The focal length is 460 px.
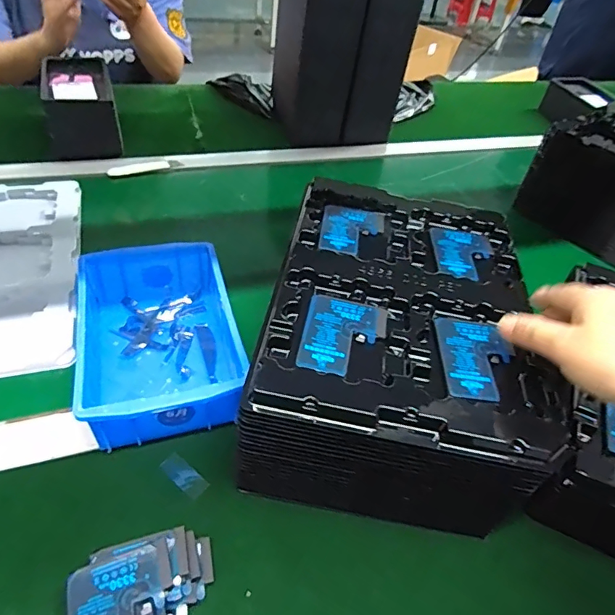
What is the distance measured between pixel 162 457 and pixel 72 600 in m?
0.12

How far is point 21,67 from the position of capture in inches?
34.80

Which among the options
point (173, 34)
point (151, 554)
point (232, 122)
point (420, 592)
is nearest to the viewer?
point (151, 554)

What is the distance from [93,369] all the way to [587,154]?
2.308 feet

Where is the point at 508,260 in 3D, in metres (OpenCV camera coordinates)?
(0.187, -0.044, 0.434)

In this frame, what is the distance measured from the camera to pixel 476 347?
0.35 m

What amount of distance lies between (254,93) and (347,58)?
0.733 ft

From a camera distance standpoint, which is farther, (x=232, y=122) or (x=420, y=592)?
(x=232, y=122)

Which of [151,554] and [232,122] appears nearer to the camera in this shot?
[151,554]

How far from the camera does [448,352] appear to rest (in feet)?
1.13

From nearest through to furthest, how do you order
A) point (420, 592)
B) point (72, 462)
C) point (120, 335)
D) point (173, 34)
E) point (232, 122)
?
point (420, 592) → point (72, 462) → point (120, 335) → point (232, 122) → point (173, 34)

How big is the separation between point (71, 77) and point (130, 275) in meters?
0.44

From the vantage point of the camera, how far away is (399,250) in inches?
17.16

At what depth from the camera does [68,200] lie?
617 mm

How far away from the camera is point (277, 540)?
349 millimetres

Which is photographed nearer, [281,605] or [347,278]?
[281,605]

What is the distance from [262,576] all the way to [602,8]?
60.87 inches

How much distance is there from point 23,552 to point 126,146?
24.67 inches

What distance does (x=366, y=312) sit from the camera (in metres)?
0.36

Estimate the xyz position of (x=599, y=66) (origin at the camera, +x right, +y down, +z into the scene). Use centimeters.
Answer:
(80.6, -66.6, 128.4)

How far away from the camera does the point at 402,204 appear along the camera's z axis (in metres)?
0.47

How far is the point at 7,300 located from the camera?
0.49 meters

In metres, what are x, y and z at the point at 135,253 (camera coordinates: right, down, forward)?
(-0.178, -0.056, 0.483)
